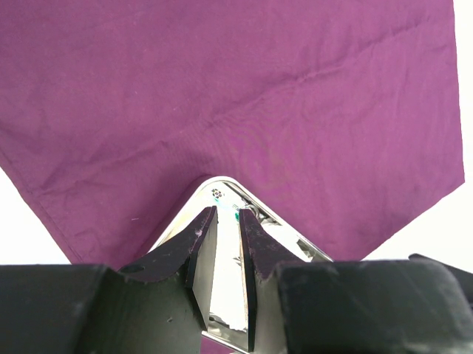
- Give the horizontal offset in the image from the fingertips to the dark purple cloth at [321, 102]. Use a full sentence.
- To be in line with the dark purple cloth, the fingertips should slide 11.1 cm right.
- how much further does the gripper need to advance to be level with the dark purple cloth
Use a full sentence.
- The fingertips would come level with the dark purple cloth after a forward move of 22.6 cm.
